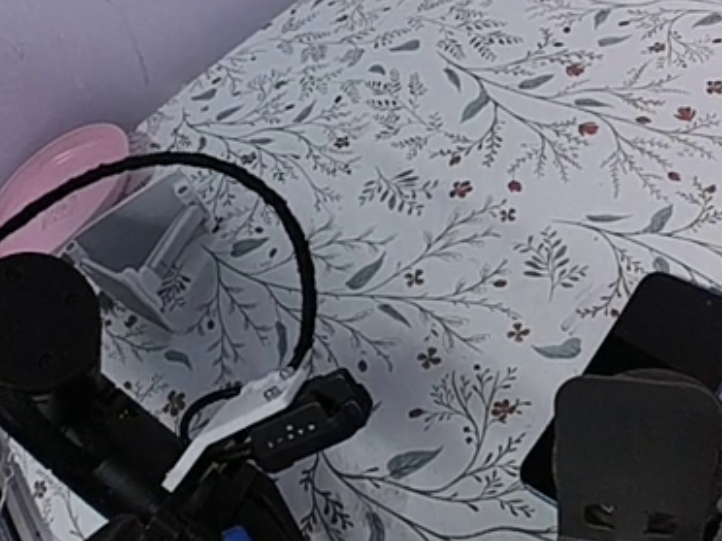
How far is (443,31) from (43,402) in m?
0.503

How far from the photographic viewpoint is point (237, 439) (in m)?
0.282

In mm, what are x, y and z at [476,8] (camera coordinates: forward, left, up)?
(605, -111, 256)

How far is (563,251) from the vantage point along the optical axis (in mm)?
400

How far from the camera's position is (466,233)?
43.6 cm

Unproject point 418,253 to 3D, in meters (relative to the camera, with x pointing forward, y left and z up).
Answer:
(0.442, -0.038, 0.012)

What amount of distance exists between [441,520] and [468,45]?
41.8cm

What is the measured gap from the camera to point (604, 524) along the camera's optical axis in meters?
0.270

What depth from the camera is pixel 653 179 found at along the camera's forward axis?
1.330ft

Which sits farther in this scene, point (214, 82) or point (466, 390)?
point (214, 82)

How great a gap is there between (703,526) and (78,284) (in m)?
0.274

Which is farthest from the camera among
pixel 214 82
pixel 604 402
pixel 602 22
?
pixel 214 82

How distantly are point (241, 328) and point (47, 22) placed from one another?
1.471 feet

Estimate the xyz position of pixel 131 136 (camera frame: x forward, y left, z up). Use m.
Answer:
(0.686, 0.254, 0.142)

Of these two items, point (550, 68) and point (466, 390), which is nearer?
point (466, 390)

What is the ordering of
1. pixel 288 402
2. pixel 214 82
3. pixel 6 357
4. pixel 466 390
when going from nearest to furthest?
pixel 6 357, pixel 288 402, pixel 466 390, pixel 214 82

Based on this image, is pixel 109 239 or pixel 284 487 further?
pixel 109 239

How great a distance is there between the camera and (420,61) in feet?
1.901

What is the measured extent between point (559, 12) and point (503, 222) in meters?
0.252

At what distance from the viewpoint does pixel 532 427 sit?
0.339 m

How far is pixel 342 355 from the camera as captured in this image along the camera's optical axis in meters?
0.412

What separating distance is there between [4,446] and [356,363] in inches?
11.89

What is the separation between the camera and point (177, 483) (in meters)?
0.276
